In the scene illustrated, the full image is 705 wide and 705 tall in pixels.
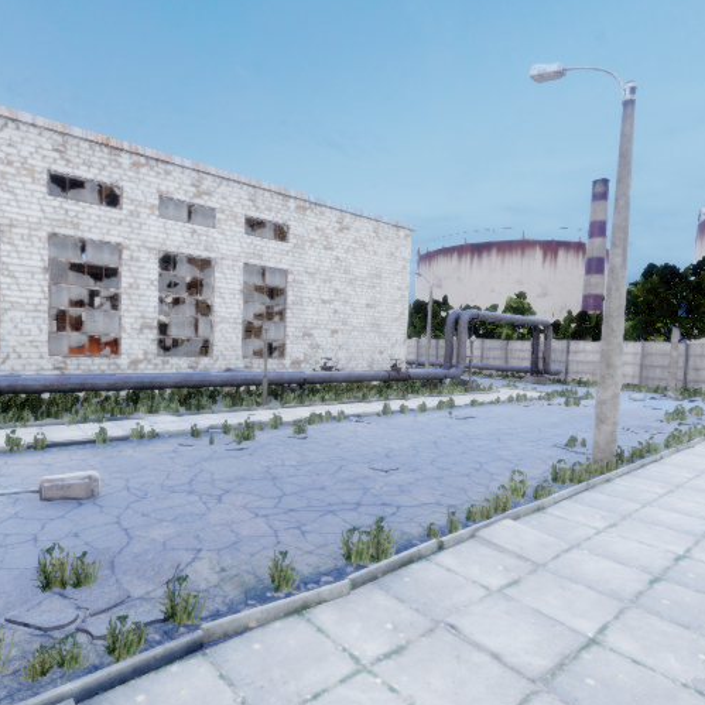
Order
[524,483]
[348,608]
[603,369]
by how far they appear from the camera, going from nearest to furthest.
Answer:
1. [348,608]
2. [524,483]
3. [603,369]

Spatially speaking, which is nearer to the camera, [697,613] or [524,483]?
[697,613]

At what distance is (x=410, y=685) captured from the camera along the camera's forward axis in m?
3.55

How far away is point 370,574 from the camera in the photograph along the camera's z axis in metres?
5.11

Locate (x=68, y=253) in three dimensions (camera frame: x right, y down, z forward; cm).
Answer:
(-2179, -752, 3385)

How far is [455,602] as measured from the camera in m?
4.80

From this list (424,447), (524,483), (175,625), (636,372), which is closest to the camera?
(175,625)

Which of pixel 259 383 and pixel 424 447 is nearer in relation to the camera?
pixel 424 447

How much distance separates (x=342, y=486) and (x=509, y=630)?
4.58 metres

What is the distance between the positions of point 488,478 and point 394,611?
5.61m

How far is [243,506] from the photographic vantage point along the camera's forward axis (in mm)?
7269

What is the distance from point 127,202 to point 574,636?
22349 millimetres

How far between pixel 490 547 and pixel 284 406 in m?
13.2

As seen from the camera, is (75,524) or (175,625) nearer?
(175,625)

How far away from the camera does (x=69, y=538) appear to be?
5.76 meters

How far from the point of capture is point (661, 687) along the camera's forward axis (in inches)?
147

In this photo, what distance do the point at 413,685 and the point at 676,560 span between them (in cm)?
463

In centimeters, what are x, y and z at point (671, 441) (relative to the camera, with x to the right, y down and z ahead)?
(928, 263, 1359)

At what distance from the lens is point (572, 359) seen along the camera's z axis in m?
41.6

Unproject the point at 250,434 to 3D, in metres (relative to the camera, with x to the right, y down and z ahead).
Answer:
(-2.82, 2.26, 12.17)

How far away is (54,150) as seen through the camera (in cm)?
1840

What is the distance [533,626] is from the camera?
4.40 meters

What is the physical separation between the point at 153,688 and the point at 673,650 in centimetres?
460
